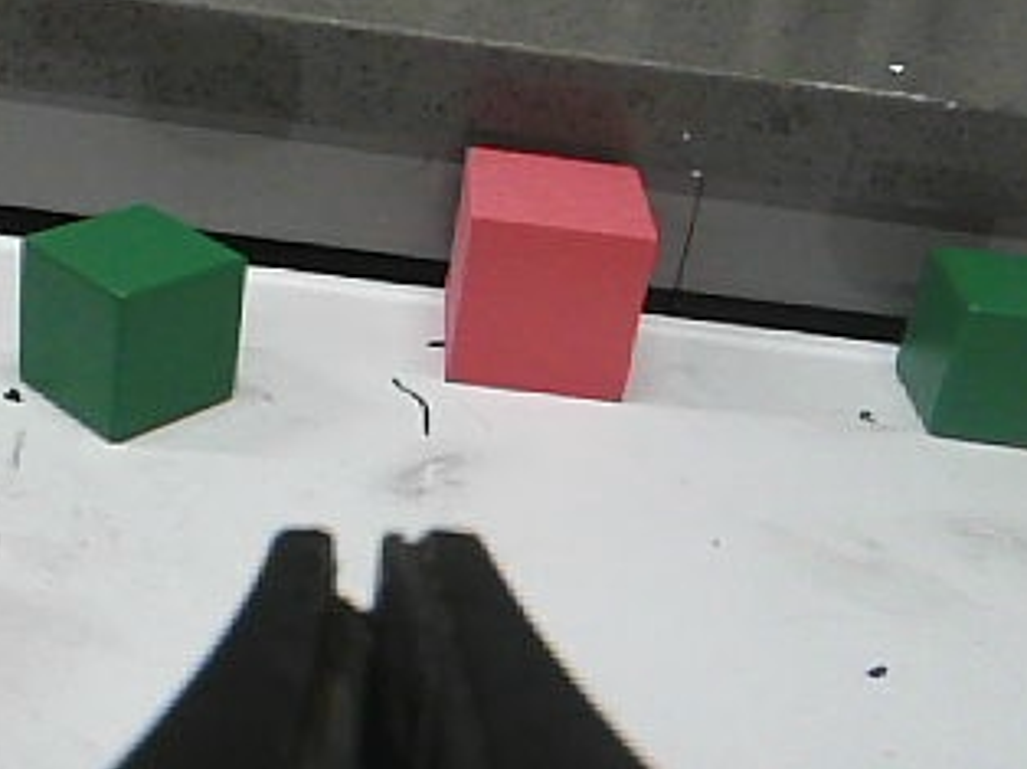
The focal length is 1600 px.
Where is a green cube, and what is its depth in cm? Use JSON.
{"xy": [125, 289], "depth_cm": 44.9}
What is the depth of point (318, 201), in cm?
57.9
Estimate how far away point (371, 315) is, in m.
0.558
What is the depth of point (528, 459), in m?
0.487
